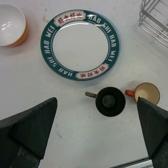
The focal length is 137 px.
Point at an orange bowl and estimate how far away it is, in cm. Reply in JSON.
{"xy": [5, 24], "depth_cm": 38.0}
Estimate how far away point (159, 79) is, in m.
0.394
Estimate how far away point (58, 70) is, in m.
0.329
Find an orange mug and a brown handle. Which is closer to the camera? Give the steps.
Orange mug: at (146, 93), depth ≈ 36.5 cm
Brown handle: at (91, 95), depth ≈ 31.5 cm
Compare the depths: 31.5 < 36.5
Closer: brown handle
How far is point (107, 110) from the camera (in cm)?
35.5
